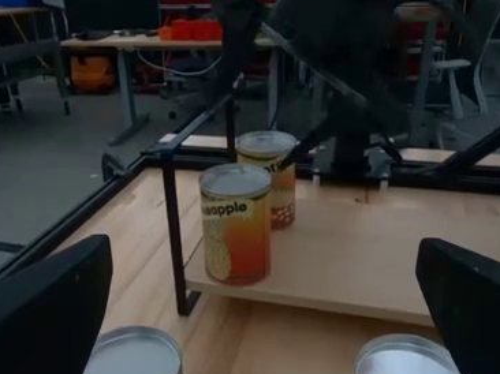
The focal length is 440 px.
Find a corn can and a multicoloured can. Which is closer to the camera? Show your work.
Corn can: at (133, 373), depth ≈ 27.2 cm
Multicoloured can: at (234, 184), depth ≈ 40.3 cm
Compare the depths: 27.2 < 40.3
Closer to the camera: corn can
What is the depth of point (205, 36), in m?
3.119
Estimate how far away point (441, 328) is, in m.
0.098
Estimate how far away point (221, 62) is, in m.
0.348
